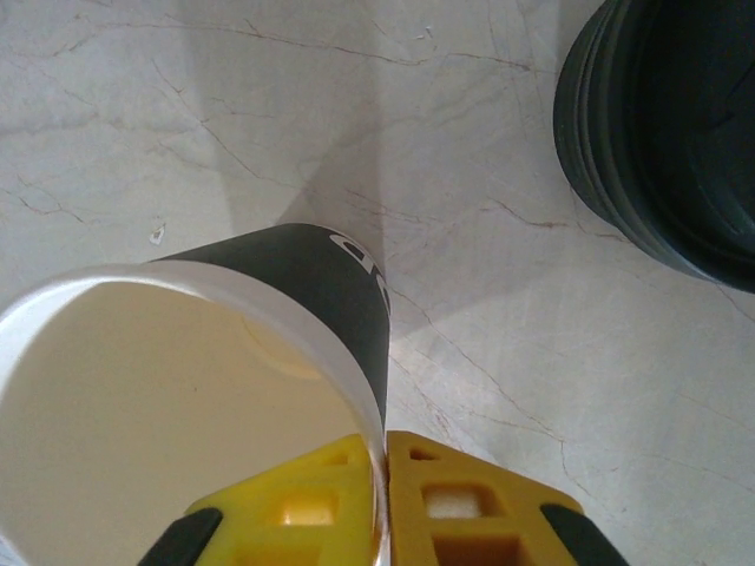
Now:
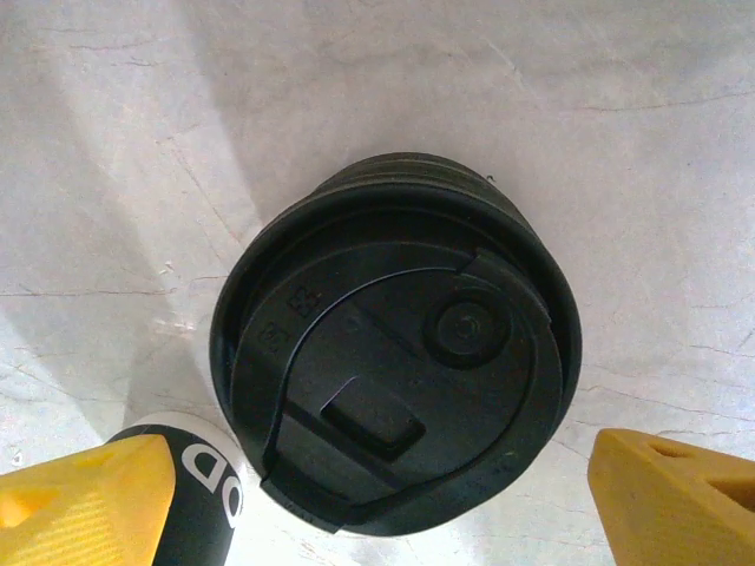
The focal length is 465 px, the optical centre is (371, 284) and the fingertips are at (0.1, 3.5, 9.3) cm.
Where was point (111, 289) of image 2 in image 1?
[350, 47]
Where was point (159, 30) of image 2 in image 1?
out of view
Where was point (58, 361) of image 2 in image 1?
[251, 124]
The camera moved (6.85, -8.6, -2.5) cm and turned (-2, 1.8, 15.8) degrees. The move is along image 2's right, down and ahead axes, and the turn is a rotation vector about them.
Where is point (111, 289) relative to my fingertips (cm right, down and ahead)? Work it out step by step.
In image 1: (350, 47)
Lens distortion: small
With the camera's turn undone = (350, 47) rotated by (2, -1.8, -15.8) degrees = (268, 42)
Parallax in y = 42 − 289 = -247 px
Pixels from centre = 42 − 284 = -242 px
Depth = (focal length × move down − pixels from centre × move ahead) / parallax = (465 × (-8.6) − (-242) × (-2.5)) / (-247) = (-3999 − 605) / (-247) = -4604 / (-247) = 18.6 cm
Right of the camera = (x − centre x) × depth / focal length = (111 − 371) × 18.6 / 465 = -10.4 cm
Down from the camera = (y − centre y) × depth / focal length = (289 − 284) × 18.6 / 465 = 0.2 cm
Offset = (right, down, depth) − fingertips = (-10.4, 0.2, 18.6) − (0.1, 3.5, 9.3) = (-10.5, -3.3, 9.3) cm
Is that point where the fingertips would close? no
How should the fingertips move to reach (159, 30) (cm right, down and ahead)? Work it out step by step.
In image 1: out of view, so can't triangulate
Estimated depth ≈ 15.0 cm
Right of the camera = (x − centre x) × depth / focal length = (159 − 371) × 15.0 / 465 = -6.8 cm
Down from the camera = (y − centre y) × depth / focal length = (30 − 284) × 15.0 / 465 = -8.2 cm
Offset = (right, down, depth) − fingertips = (-6.8, -8.2, 15.0) − (0.1, 3.5, 9.3) = (-6.9, -11.7, 5.7) cm
Is that point where the fingertips would close? no
